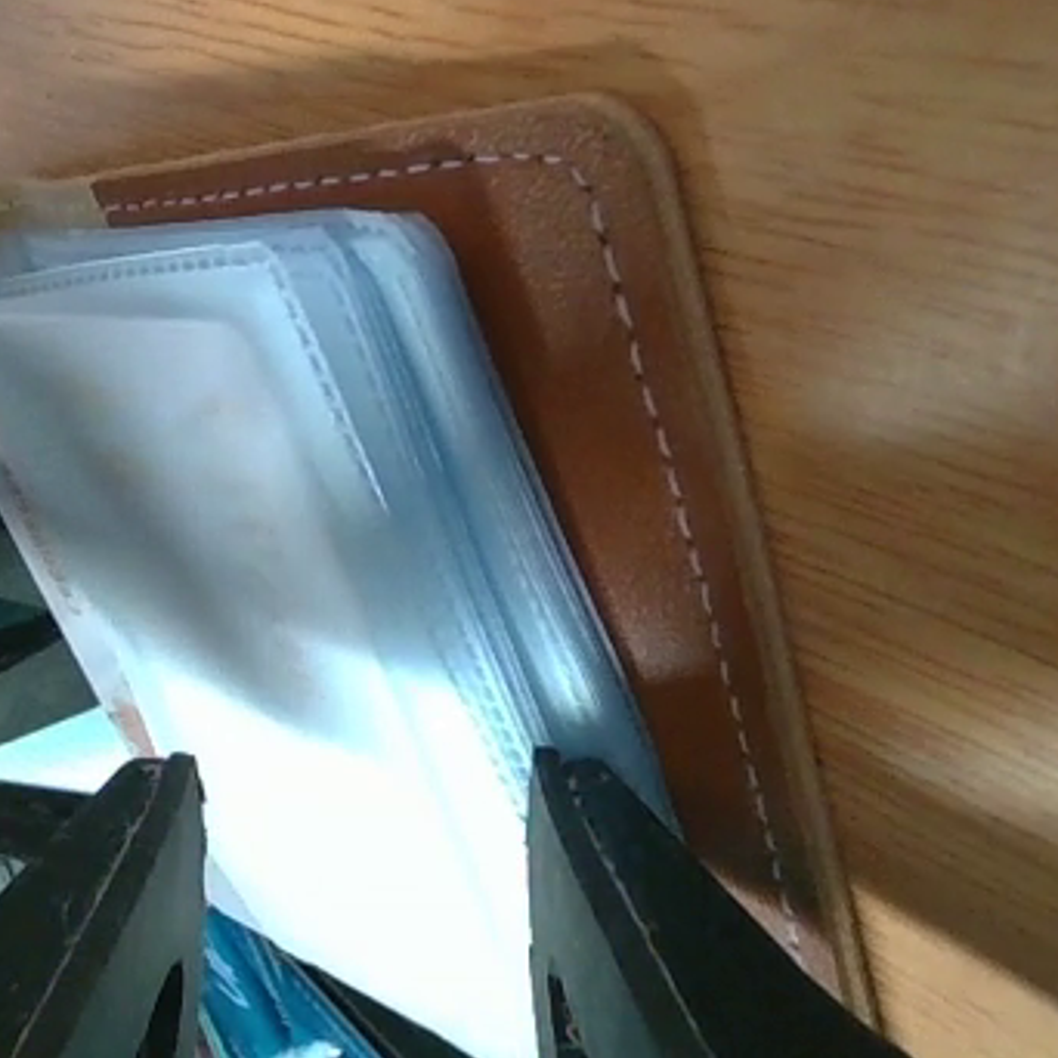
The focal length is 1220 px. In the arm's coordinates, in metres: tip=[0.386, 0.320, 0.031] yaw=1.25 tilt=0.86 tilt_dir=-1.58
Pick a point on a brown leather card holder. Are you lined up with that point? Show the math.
Brown leather card holder: pixel (558, 208)
Going straight down, the gripper lands at: (447, 753)
Gap right in the picture ≈ 0.000 m
Gap up in the picture ≈ 0.048 m
Picture right, in the arm's axes = (cos(yaw), sin(yaw)) = (cos(1.25), sin(1.25)) = (0.315, 0.949)
Picture up, in the arm's axes = (-sin(yaw), cos(yaw)) = (-0.949, 0.315)
Move = gap right × picture right + gap up × picture up = 0.000 × (0.315, 0.949) + 0.048 × (-0.949, 0.315) = (-0.046, 0.015) m
New position = tip + move = (0.386, 0.320) + (-0.046, 0.015) = (0.340, 0.335) m
Length of the move = √((-0.046)² + 0.015²) = 0.048 m
Lined up (within 0.02 m)? 0.048 ≥ 0.02, so no
